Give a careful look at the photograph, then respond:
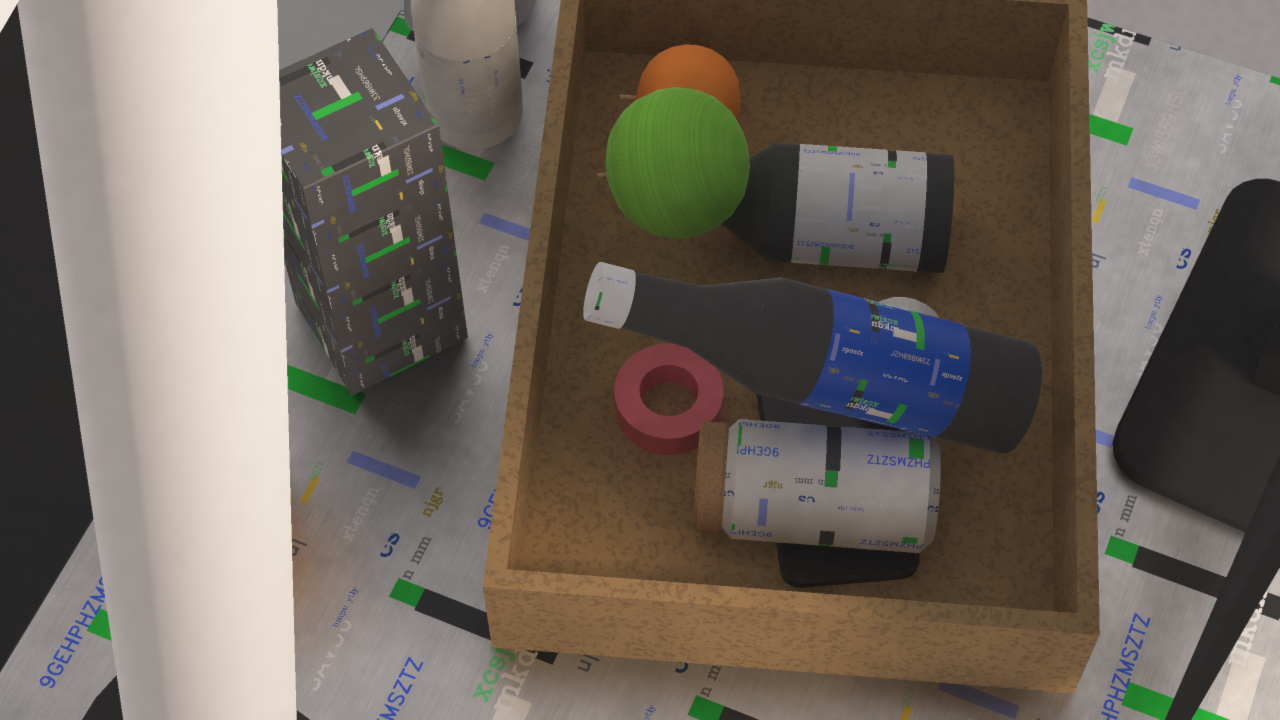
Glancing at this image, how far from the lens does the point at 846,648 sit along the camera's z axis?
111.1cm

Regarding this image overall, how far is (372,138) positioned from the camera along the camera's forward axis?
1.066m

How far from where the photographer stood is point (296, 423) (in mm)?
1216

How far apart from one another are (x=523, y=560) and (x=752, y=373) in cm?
16.9

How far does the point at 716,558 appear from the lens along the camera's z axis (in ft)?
3.842

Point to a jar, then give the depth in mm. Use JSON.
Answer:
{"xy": [818, 485], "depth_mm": 1125}

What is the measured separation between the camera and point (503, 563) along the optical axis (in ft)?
3.578

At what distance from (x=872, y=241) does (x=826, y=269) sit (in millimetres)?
52

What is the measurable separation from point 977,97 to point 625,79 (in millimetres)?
210

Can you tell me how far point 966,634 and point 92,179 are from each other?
596 millimetres

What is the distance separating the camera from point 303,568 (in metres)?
1.172

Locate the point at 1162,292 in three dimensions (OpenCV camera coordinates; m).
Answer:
(0.296, -0.038, 1.257)

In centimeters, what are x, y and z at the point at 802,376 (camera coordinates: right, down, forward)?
(8.0, 0.8, 109.7)

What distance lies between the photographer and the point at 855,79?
1.330 metres

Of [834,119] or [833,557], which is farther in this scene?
[834,119]

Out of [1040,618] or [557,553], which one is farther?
[557,553]

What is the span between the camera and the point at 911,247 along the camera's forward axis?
1216 mm

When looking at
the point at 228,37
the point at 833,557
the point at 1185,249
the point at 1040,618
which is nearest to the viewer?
the point at 228,37
